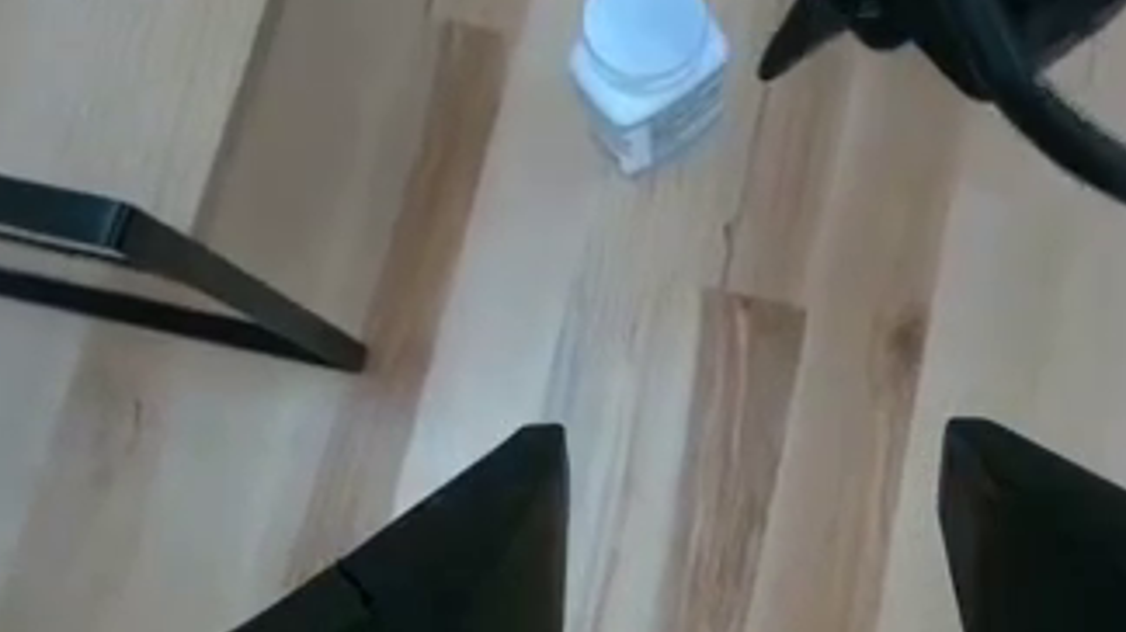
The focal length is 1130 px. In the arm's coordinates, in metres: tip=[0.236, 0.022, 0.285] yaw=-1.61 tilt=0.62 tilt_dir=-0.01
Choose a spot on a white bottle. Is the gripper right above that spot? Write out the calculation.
White bottle: at (651, 46)
Where the gripper would land: (700, 564)
Offset right in the picture: about -0.015 m
Offset up in the picture: about 0.155 m
Picture right, in the arm's axes = (cos(yaw), sin(yaw)) = (cos(-1.61), sin(-1.61)) = (-0.039, -0.999)
Picture up, in the arm's axes = (-sin(yaw), cos(yaw)) = (0.999, -0.039)
Move = offset right * picture right + offset up * picture up = -0.015 * (-0.039, -0.999) + 0.155 * (0.999, -0.039) = (0.155, 0.009) m
Goal = tip + move = (0.236, 0.022) + (0.155, 0.009) = (0.391, 0.031) m
Distance to move = sqrt(0.155^2 + 0.009^2) = 0.155 m
Lined up (within 0.02 m)? 0.155 >= 0.02, so no
